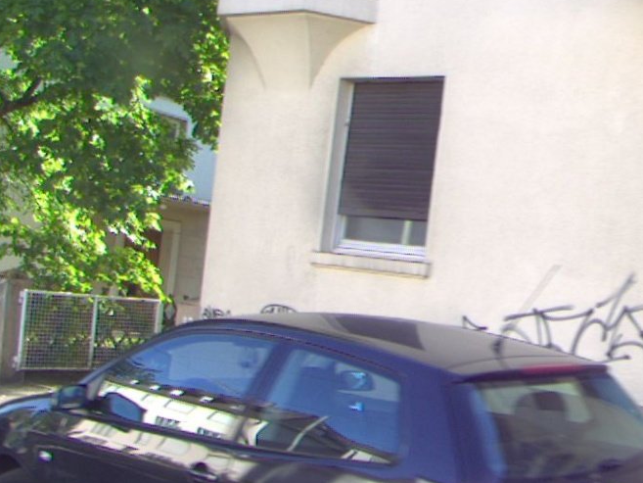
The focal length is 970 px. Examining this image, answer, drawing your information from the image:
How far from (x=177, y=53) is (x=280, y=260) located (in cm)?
221

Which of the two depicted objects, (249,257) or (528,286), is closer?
(528,286)

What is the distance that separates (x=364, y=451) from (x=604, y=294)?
307cm

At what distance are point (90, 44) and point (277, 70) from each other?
5.54 feet

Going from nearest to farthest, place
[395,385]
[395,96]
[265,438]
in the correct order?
[395,385] → [265,438] → [395,96]

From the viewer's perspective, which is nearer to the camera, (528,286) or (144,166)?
(528,286)

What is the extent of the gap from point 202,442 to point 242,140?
6001 millimetres

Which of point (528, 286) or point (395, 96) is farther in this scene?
point (395, 96)

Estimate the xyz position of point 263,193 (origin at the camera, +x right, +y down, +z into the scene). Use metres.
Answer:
(-0.50, -0.43, 9.64)

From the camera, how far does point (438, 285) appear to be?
26.5 ft

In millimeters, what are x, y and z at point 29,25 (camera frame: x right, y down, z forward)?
(-2527, -1843, 9922)

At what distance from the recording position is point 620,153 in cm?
701

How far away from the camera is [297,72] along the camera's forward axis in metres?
9.42

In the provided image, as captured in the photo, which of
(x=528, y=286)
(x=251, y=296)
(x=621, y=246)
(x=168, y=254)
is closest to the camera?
(x=621, y=246)

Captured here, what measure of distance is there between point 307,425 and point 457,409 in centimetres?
94

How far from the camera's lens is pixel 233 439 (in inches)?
191

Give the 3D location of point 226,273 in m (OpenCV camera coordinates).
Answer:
(-0.87, 0.32, 9.87)

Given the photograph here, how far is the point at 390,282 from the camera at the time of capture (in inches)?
332

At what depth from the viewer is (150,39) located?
977 cm

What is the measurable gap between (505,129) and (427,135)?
0.88m

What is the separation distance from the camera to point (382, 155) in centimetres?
880

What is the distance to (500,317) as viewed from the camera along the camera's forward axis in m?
7.61

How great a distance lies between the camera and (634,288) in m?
6.81
